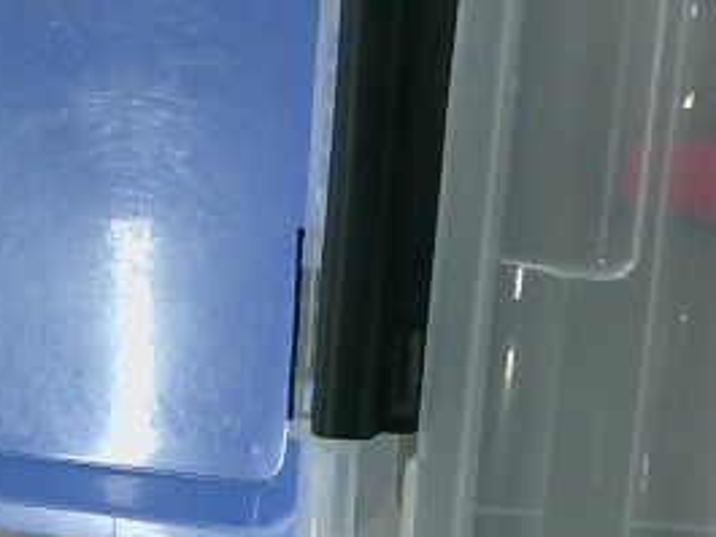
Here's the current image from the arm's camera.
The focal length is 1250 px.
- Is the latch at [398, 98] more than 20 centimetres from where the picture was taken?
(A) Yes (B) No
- (A)
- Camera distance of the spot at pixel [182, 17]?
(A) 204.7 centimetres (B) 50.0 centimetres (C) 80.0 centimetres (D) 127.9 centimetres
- (B)
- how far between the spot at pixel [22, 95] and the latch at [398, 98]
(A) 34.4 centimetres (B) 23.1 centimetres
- (B)
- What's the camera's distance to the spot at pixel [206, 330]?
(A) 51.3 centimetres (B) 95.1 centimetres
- (A)
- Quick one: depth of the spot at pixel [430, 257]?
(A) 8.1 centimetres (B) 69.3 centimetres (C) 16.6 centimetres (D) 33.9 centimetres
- (D)
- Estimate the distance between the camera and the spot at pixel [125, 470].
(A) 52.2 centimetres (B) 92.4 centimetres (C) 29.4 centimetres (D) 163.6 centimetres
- (A)
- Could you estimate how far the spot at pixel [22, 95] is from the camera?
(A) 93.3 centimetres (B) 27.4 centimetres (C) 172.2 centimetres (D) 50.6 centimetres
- (D)
